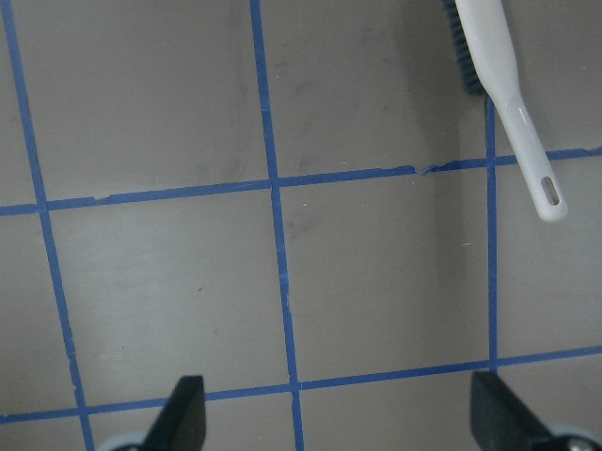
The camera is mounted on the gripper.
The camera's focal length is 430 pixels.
the white brush handle near (482, 16) z distance from camera	399 millimeters
gripper lateral delta to the white brush handle near (482, 16)	152 millimeters to the right
